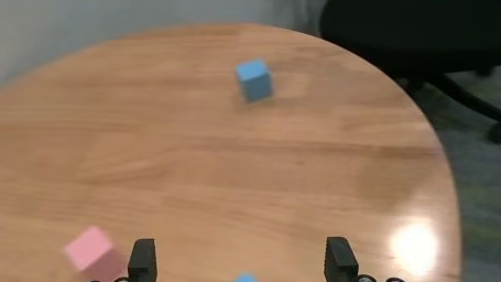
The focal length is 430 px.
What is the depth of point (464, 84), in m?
1.515
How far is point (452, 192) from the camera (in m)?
0.334
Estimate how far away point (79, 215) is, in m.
0.396
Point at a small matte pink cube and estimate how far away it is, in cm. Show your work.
Position in the image: (91, 253)
Opposite edges: (80, 271), (112, 244)
Apparent span = √((112 - 80)² + (271 - 244)²) = 42 px
Real span ≈ 2.9 cm
Distance = focal length × real span / apparent span = 430 × 2.9 / 42 = 29.7 cm
